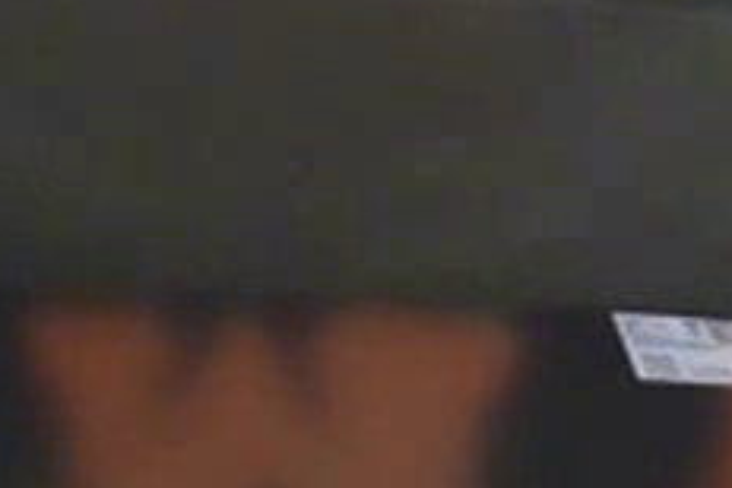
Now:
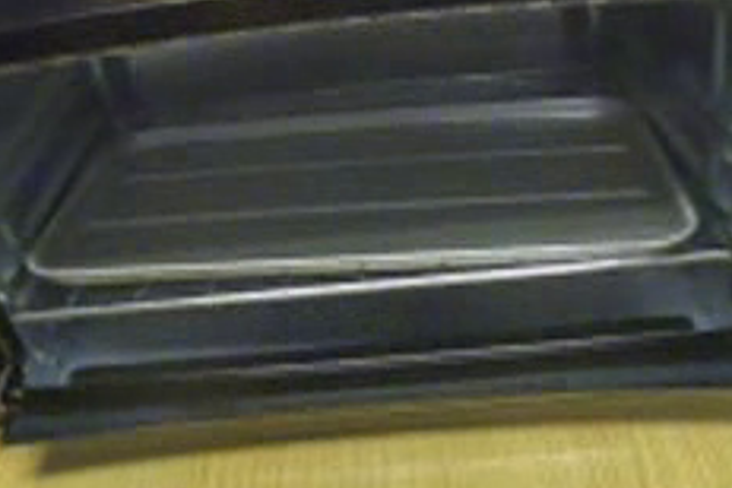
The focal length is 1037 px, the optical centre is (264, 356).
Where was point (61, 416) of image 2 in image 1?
out of view
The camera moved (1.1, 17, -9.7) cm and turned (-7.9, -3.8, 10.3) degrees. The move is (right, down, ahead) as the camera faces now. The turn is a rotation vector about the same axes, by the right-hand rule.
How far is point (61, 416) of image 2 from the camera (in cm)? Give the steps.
In image 1: out of view, so can't triangulate
Depth ≈ 38.3 cm
